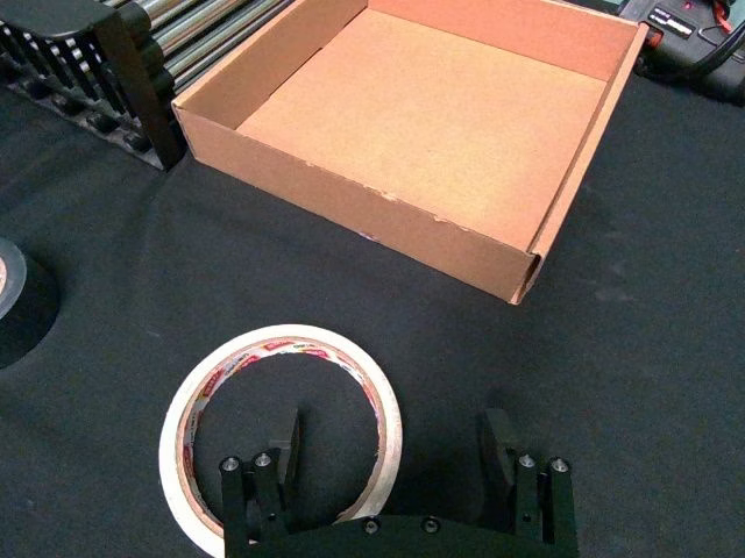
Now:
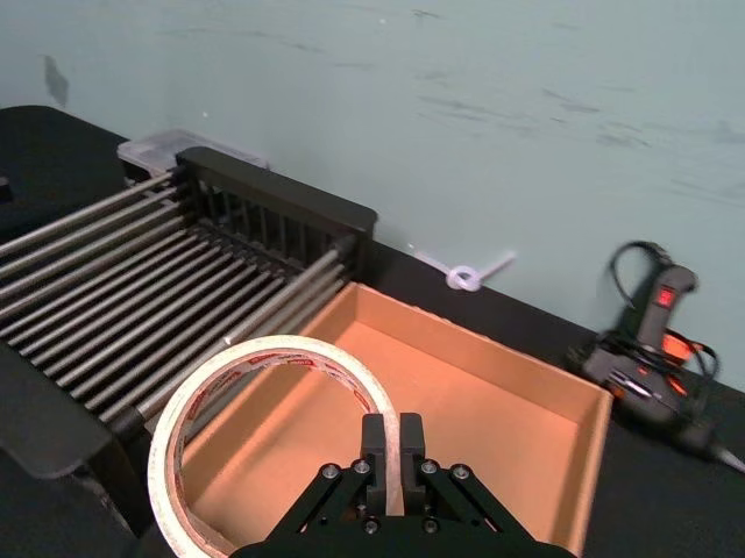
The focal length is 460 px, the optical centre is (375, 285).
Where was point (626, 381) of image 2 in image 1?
[667, 21]
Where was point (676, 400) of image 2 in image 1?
[721, 33]
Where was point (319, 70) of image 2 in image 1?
out of view
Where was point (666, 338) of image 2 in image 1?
out of view
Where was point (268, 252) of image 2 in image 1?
out of view
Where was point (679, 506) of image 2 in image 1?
[705, 138]
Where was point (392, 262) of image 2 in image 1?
out of view
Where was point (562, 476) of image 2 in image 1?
[585, 120]
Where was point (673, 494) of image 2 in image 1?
[700, 131]
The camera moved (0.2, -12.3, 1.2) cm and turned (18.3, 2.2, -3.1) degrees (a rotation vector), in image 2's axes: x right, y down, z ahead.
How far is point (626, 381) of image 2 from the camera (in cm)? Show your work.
In image 1: (667, 21)
Lens distortion: small
With the camera's turn undone = (667, 21) rotated by (-18.3, -2.2, 3.1) degrees = (621, 207)
Shift in y = 207 − 381 = -174 px
Pixels from centre = 207 − 285 = -78 px
Depth = (focal length × move down − pixels from centre × move ahead) ÷ shift = (460 × (-12.3) − (-78) × 1.2) ÷ (-174) = (-5658 − (-93.6)) ÷ (-174) = -5564.4 ÷ (-174) = 32.0 cm
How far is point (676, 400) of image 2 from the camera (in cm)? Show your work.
In image 1: (721, 33)
Lens distortion: small
With the camera's turn undone = (721, 33) rotated by (-18.3, -2.2, 3.1) degrees = (669, 220)
Shift in y = 220 − 400 = -180 px
Pixels from centre = 220 − 285 = -65 px
Depth = (focal length × move down − pixels from centre × move ahead) ÷ shift = (460 × (-12.3) − (-65) × 1.2) ÷ (-180) = (-5658 − (-78)) ÷ (-180) = -5580 ÷ (-180) = 31.0 cm
